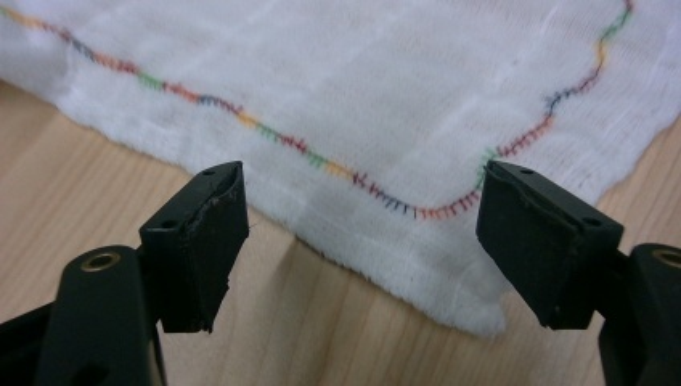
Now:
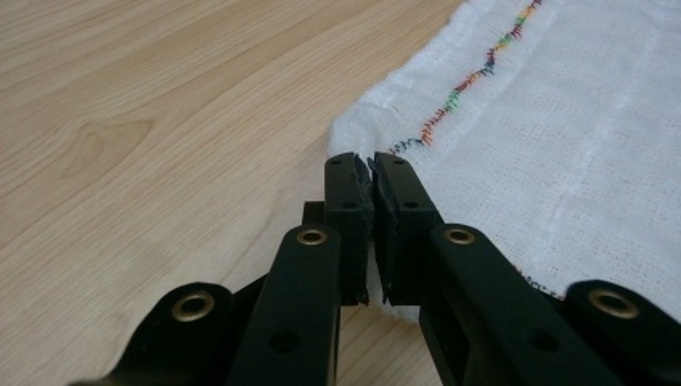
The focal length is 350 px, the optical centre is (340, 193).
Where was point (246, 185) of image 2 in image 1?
out of view
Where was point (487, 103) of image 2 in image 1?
[170, 53]
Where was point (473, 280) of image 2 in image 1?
on the gripper
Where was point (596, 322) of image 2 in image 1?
on the gripper
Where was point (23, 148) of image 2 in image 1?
out of view
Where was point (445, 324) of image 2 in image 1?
on the gripper
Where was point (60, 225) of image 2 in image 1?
out of view
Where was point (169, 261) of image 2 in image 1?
out of view
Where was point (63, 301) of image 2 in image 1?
out of view
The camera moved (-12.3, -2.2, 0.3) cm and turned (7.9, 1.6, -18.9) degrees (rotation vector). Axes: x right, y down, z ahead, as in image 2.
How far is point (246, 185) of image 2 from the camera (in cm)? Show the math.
Match in image 1: out of view, so can't triangulate
Depth by eye ≈ 13.2 cm
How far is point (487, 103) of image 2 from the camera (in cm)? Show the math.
Match in image 1: (170, 53)
Lens distortion: small
Without the rotation = (170, 53) rotated by (-7.9, -1.6, 18.9) degrees = (212, 58)
Parallax in x = 212 − 487 = -275 px
Pixels from centre = 212 − 340 = -128 px
Depth = (focal length × move right − pixels from centre × move ahead) / parallax = (350 × (-12.3) − (-128) × 0.3) / (-275) = (-4305 − (-38.4)) / (-275) = -4266.6 / (-275) = 15.5 cm
